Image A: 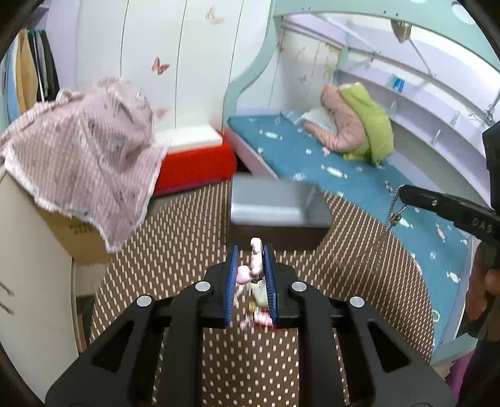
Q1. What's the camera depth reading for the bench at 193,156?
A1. 117.0 centimetres.

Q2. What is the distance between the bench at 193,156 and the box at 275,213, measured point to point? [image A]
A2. 97.1 centimetres.

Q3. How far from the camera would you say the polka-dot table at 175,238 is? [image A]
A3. 27.5 centimetres.

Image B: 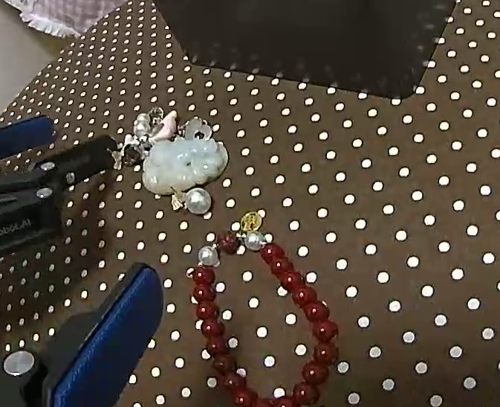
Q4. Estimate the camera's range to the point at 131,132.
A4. 25.8 centimetres.

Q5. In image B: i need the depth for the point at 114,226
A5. 22.3 centimetres.

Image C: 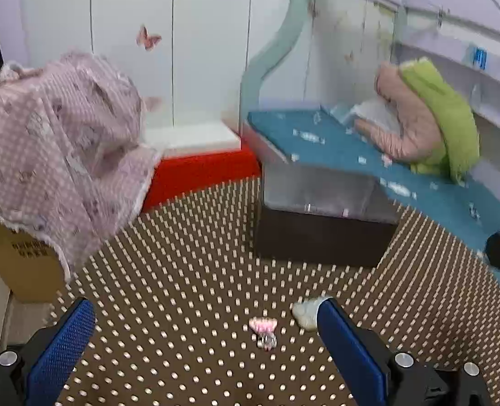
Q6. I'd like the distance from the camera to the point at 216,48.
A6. 129.4 centimetres.

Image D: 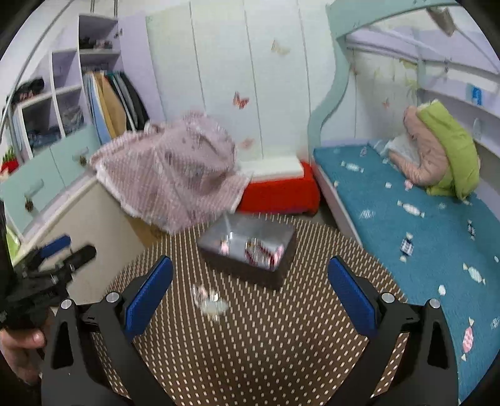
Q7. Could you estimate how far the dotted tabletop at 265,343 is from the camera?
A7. 21.3 centimetres.

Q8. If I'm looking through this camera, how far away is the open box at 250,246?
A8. 36.8 centimetres.

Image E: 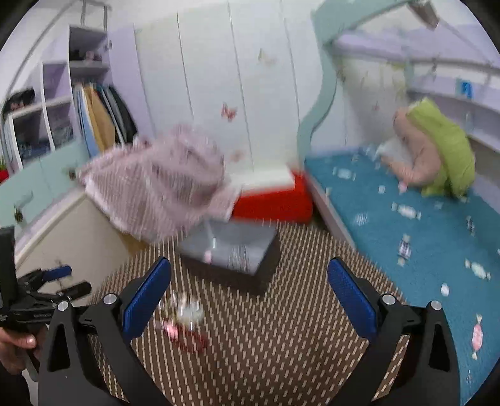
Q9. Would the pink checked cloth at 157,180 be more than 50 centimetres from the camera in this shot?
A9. Yes.

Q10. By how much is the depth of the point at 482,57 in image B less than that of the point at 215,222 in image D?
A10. 16.4 centimetres.

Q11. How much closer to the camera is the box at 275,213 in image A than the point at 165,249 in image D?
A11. 5.6 centimetres.

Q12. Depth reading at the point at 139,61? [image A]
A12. 84.2 centimetres.

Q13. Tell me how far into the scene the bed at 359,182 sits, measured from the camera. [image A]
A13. 103.1 centimetres.

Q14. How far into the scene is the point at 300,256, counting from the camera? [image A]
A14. 28.3 centimetres.

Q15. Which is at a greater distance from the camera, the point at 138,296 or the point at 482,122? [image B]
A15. The point at 482,122.

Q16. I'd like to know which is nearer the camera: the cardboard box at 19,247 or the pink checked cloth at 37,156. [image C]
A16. The pink checked cloth.

